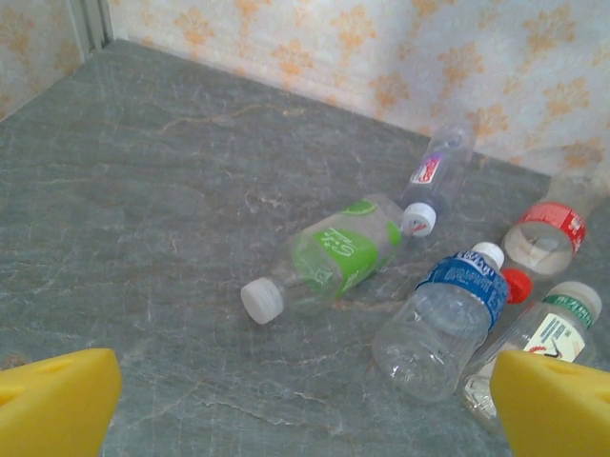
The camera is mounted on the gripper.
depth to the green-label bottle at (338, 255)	29.1 cm
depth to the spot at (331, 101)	54.1 cm
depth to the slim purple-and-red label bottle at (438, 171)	39.1 cm
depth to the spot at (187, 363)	27.3 cm
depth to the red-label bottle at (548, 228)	36.3 cm
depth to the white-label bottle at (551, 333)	28.3 cm
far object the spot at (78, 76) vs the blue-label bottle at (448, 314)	the spot at (78, 76)
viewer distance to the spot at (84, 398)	8.0 cm
